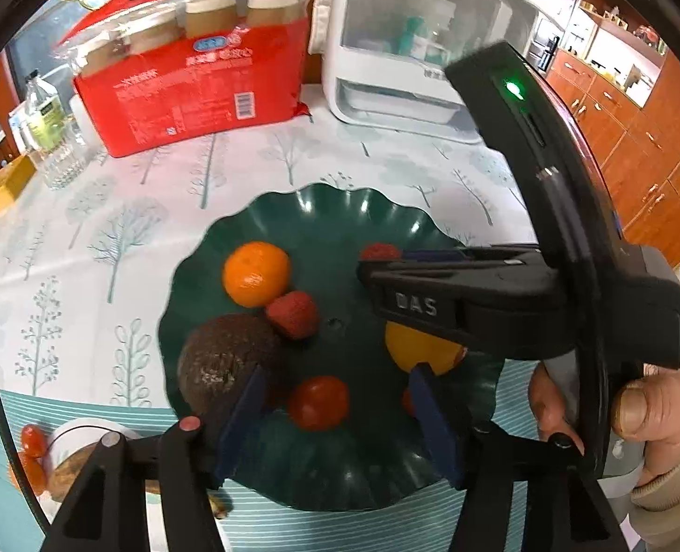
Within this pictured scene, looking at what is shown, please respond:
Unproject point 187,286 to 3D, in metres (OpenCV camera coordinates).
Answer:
(-0.107, 0.006, 0.183)

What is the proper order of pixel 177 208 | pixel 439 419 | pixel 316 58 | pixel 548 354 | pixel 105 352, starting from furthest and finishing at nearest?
pixel 316 58
pixel 177 208
pixel 105 352
pixel 439 419
pixel 548 354

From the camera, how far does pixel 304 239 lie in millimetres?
230

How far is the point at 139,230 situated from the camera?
0.23m

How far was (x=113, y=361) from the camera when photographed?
0.541ft

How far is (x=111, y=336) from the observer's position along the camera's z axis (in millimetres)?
175

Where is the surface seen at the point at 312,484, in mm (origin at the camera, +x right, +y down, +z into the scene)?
(-15, 117, 130)

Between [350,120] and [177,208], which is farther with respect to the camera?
[350,120]

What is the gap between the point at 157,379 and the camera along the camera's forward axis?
0.17 meters

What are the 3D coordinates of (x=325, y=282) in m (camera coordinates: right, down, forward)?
(-0.011, 0.005, 0.214)

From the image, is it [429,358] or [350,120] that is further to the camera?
[350,120]

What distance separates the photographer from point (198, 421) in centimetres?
7.4

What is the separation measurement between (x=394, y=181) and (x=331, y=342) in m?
0.20

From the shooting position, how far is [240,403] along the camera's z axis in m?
0.09

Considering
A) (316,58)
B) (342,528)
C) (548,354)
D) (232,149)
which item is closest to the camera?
(548,354)

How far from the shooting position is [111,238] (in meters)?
0.22

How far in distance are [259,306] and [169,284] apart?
0.293ft

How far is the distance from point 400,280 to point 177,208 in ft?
0.81

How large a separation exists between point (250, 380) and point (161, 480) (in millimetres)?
54

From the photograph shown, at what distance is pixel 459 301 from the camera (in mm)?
81

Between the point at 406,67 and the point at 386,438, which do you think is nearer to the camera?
the point at 386,438

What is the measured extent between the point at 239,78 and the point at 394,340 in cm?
32.2

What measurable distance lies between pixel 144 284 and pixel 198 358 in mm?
131
